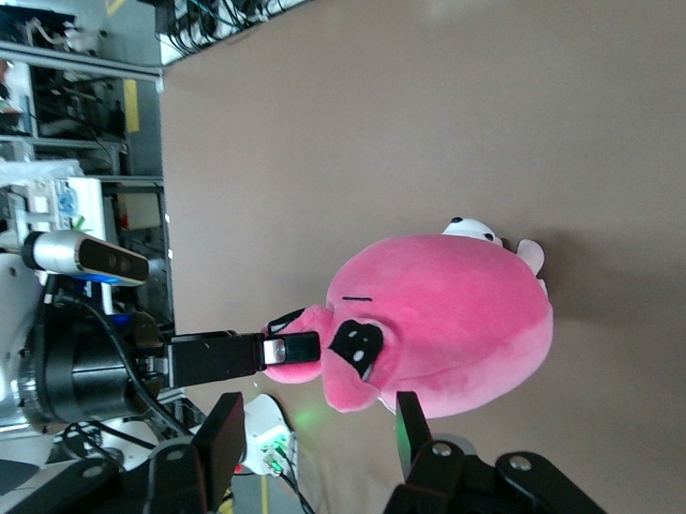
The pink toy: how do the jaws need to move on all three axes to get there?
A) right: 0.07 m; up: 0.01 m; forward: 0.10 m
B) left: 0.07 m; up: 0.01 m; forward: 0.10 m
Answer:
A
